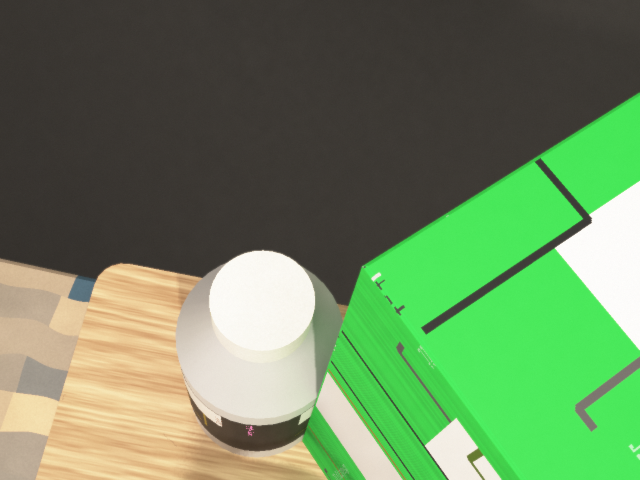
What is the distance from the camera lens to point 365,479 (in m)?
0.262

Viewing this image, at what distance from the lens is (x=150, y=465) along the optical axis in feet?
1.064

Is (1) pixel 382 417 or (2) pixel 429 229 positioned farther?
(1) pixel 382 417

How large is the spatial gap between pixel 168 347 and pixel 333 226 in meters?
0.770

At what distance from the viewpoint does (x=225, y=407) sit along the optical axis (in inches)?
10.15

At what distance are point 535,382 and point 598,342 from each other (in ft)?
0.049

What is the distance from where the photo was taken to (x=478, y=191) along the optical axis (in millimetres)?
1145

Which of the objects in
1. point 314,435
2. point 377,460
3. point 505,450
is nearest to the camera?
point 505,450

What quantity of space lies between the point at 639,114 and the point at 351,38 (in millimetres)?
1086

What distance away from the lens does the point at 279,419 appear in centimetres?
26.4

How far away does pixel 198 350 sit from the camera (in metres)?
0.255

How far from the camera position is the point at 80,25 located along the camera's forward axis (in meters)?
1.199

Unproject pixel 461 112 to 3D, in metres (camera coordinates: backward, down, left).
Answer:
(-1.193, -0.181, -0.201)

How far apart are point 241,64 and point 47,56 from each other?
0.887ft

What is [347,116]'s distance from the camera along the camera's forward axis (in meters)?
1.175

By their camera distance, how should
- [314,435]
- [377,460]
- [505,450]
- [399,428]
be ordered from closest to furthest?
[505,450]
[399,428]
[377,460]
[314,435]

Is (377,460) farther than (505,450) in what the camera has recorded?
Yes

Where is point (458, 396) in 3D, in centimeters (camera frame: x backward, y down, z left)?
(-15.0, 2.8, -2.5)

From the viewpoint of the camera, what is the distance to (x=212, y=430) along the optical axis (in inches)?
12.01

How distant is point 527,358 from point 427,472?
0.179 ft

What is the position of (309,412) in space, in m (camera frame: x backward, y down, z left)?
(-0.279, 0.057, 0.003)

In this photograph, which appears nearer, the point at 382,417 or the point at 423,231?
the point at 423,231

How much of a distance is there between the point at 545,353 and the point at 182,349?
138 mm
